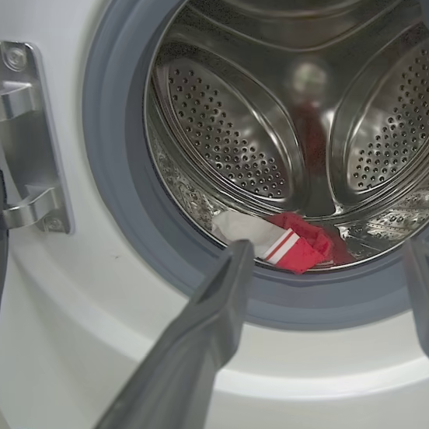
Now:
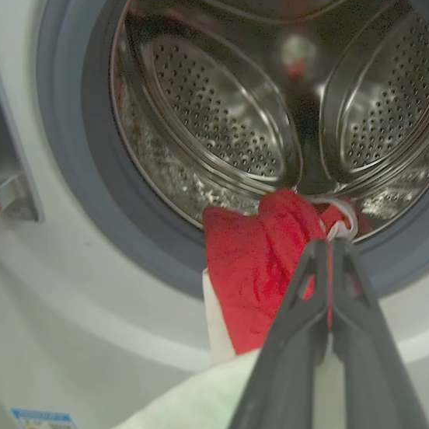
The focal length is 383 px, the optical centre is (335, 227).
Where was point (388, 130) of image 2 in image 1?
[392, 154]
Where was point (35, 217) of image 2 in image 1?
[66, 230]
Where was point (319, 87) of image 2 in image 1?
[329, 112]
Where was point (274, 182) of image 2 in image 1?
[281, 203]
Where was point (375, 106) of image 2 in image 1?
[381, 131]
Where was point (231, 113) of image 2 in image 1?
[241, 136]
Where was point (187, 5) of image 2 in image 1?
[205, 33]
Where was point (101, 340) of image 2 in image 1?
[120, 355]
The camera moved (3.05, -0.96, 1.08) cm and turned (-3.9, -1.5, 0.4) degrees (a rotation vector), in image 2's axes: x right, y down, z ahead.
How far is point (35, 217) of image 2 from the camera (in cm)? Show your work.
Match in image 1: (66, 230)
Lens distortion: too large to triangulate
Depth by eye ≈ 30.3 cm
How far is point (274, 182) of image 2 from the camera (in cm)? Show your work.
Match in image 1: (281, 203)
Lens distortion: small
Corrected for the turn = (281, 203) rotated by (3.9, 1.5, -0.4) degrees = (291, 177)
Parallax in x = 291 - 274 = 17 px
Pixels from centre = 291 - 335 = -44 px
Depth = (focal length * move right - pixels from centre * move ahead) / parallax = (383 * 3.05 - (-44) * 1.08) / 17 = (1168.15 - (-47.52)) / 17 = 1215.67 / 17 = 71.5 cm
